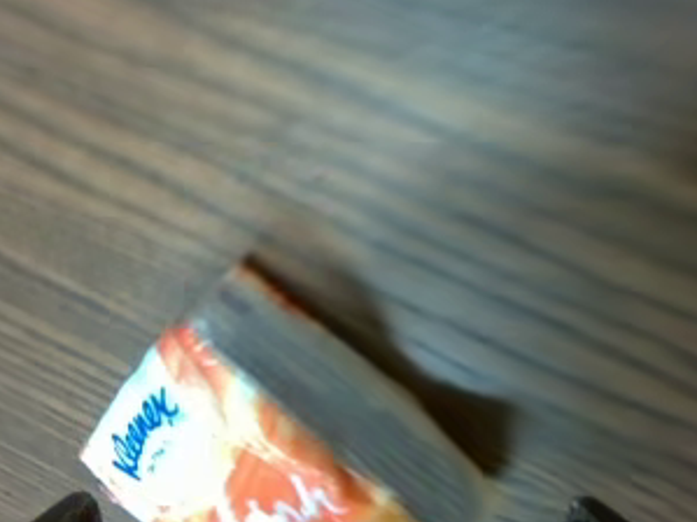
**Range to the spot at pixel (383, 502)? Round it.**
14 cm

**Would the spot at pixel (600, 318) be more than 7 cm from the camera in this shot? True or false?**
True

**Could you work out the distance between the spot at pixel (600, 318) and the spot at pixel (395, 427)? Round it.**
4 cm

**If I'm looking through this camera, how far away is the spot at pixel (85, 80)? Round it.**
16 cm

**What's the z-distance of the spot at pixel (250, 518) from the camera? Round it.**
14 cm

